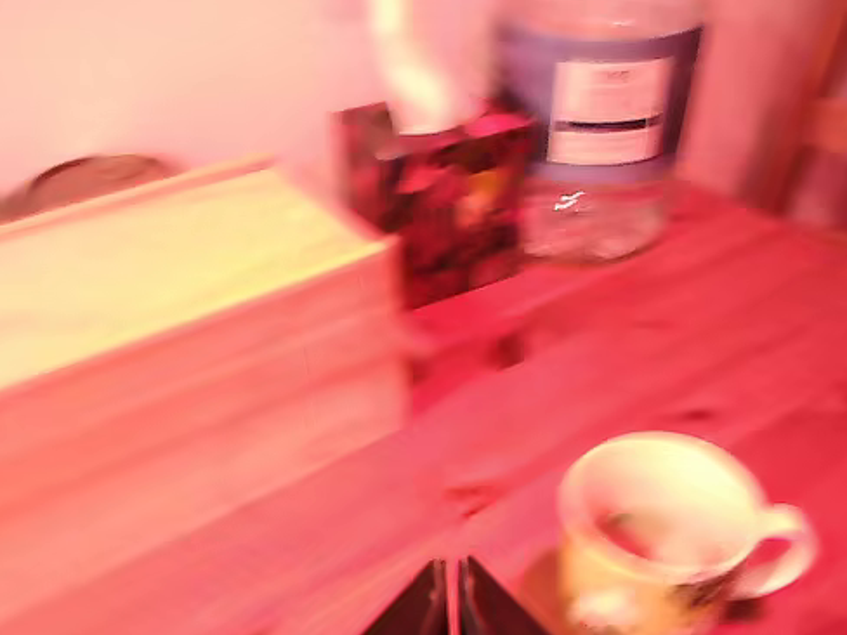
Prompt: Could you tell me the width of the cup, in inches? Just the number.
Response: 4.1

